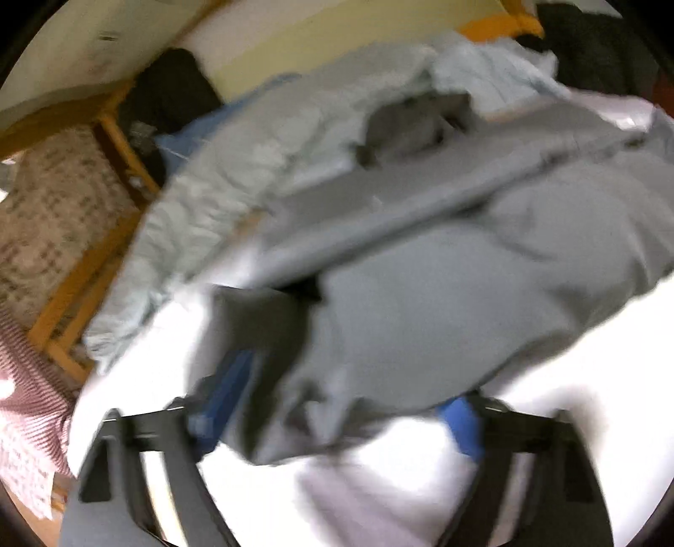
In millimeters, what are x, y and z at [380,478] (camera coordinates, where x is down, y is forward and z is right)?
(95, 96, 22)

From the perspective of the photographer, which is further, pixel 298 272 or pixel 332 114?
pixel 332 114

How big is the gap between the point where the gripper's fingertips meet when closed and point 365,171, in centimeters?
23.8

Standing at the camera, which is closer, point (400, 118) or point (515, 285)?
point (515, 285)

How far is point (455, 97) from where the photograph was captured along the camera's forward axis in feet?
1.157

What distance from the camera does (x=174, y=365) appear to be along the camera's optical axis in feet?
0.841

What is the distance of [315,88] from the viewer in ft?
1.833

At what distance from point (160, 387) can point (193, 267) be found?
0.321m

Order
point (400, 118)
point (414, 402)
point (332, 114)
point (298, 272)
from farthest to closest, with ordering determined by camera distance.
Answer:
point (332, 114), point (400, 118), point (298, 272), point (414, 402)

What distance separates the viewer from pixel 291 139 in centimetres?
54.0

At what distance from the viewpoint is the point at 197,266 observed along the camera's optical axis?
0.501 meters

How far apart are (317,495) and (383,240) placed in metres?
0.151

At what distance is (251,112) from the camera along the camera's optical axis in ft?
1.934

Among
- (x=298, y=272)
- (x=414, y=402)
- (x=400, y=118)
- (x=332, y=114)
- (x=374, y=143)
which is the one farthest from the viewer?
(x=332, y=114)

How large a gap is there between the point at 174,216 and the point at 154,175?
651 mm

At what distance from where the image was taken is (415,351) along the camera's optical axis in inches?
3.97

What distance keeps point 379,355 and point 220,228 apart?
1.750 ft

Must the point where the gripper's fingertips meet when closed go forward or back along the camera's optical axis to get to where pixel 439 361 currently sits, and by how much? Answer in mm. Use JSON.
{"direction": "back", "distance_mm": 37}

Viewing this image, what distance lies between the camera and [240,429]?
0.105m

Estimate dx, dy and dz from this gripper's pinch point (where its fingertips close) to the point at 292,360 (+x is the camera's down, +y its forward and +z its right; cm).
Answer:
(0.9, 0.6, -2.3)

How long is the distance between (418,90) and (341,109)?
24.2cm

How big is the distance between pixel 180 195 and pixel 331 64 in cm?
64.4

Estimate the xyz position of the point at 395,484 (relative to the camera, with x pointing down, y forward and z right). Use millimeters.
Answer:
(96, 91, 28)

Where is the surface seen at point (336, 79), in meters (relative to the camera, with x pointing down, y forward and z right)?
(-0.566, 0.564, 0.005)

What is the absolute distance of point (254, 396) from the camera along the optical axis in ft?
0.368

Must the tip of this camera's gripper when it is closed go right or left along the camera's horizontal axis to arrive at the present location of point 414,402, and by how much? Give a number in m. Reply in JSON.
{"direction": "right", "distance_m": 0.030}

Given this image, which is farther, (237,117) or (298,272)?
(237,117)
